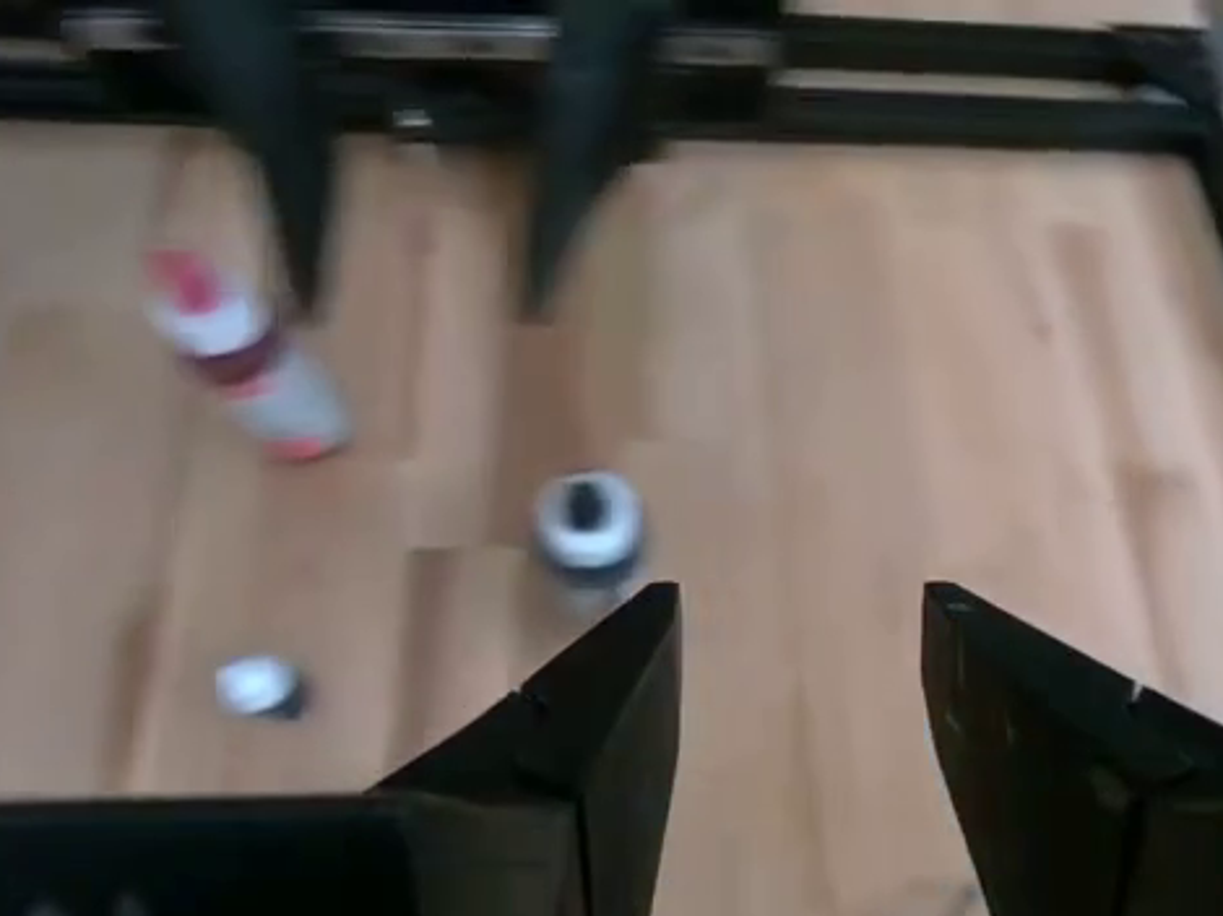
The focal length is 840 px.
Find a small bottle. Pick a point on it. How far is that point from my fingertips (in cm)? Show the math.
Where the fingertips would meet: pixel (813, 612), depth ≈ 10.9 cm
Small bottle: pixel (222, 326), depth ≈ 26.9 cm
Ahead = object depth − fingertip depth = 26.9 − 10.9 = 16.0 cm
Right of the fingertips ≈ -17.4 cm
Down from the fingertips ≈ -6.4 cm
Total distance = √(ahead² + right² + down²) = √(16.0² + (-17.4)² + (-6.4)²) = 24.5 cm
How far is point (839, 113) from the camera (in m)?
0.437
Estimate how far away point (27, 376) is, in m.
0.349
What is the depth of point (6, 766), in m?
0.292
